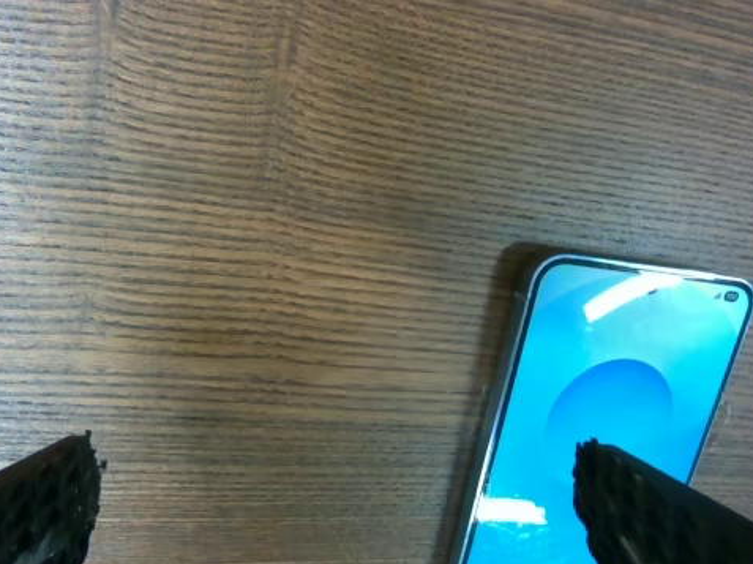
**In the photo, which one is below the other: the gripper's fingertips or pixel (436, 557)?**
pixel (436, 557)

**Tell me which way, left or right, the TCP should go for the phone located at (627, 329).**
right

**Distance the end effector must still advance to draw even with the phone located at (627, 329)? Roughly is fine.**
5 centimetres

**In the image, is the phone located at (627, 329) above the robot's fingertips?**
yes

